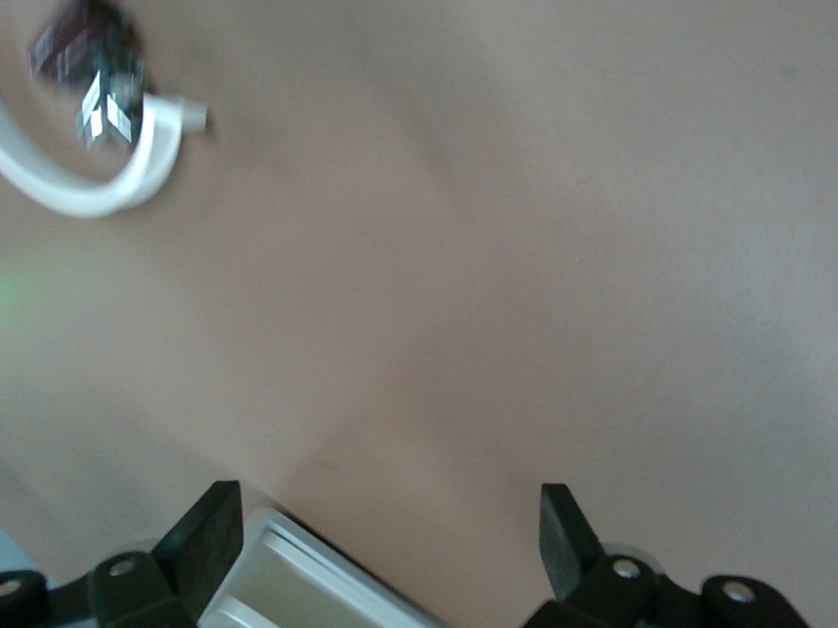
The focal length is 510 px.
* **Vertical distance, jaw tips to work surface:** 17.0 cm
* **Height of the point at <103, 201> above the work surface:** 1.8 cm
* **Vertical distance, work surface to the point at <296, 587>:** 2.9 cm
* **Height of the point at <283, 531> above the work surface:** 1.7 cm
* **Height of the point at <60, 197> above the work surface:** 1.9 cm
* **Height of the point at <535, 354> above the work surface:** 0.0 cm
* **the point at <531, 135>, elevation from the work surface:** 0.0 cm
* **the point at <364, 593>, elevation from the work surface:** 1.6 cm
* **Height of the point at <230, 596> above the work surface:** 8.5 cm
